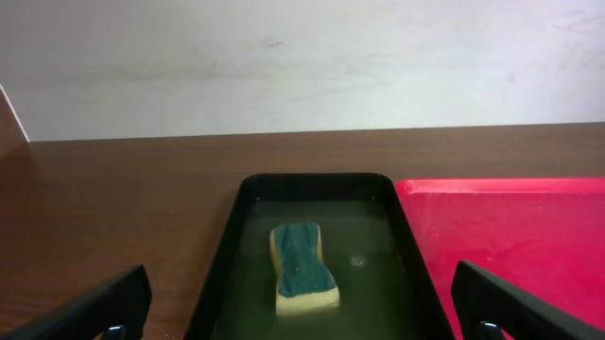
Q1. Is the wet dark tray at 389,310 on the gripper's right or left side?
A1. right

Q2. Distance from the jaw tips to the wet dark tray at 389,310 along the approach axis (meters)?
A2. about 0.117 meters

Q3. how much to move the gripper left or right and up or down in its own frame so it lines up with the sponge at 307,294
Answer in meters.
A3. right 0.004 meters / down 0.135 meters

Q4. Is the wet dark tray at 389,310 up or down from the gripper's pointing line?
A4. down

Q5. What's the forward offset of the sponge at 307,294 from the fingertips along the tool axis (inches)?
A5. about 4.5 inches

